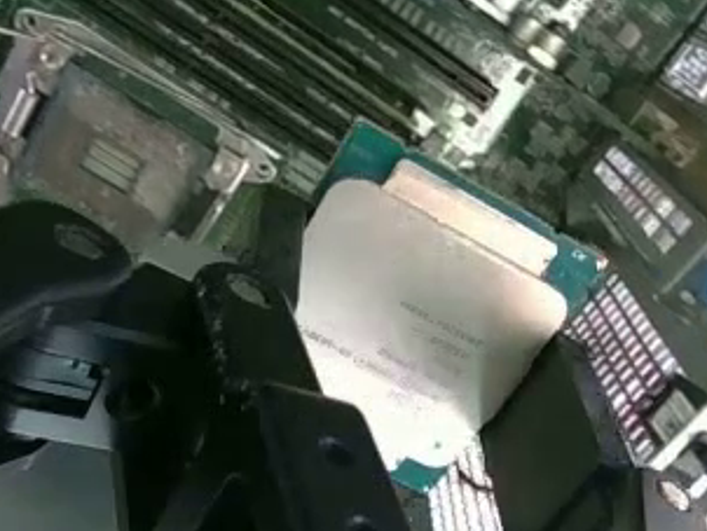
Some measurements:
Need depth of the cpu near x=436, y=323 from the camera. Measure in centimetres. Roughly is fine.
14
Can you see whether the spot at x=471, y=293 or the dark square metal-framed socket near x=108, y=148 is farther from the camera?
dark square metal-framed socket near x=108, y=148
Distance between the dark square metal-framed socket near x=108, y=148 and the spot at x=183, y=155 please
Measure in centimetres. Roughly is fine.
3
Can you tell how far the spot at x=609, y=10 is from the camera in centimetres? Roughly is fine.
33
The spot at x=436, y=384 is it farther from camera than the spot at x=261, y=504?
Yes
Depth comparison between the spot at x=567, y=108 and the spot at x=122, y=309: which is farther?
spot at x=567, y=108
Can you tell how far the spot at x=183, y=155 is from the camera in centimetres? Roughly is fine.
34
